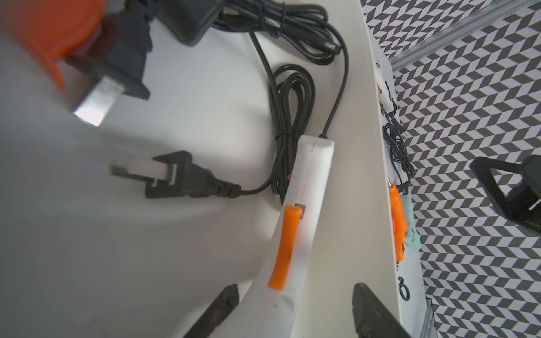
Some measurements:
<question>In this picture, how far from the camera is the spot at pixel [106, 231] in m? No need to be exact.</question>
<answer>0.08</answer>
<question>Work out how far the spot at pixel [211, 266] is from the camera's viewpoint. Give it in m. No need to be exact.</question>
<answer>0.11</answer>
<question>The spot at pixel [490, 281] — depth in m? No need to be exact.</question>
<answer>0.50</answer>
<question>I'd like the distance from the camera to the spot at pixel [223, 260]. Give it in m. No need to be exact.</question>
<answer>0.12</answer>
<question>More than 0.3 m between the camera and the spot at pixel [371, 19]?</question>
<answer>yes</answer>
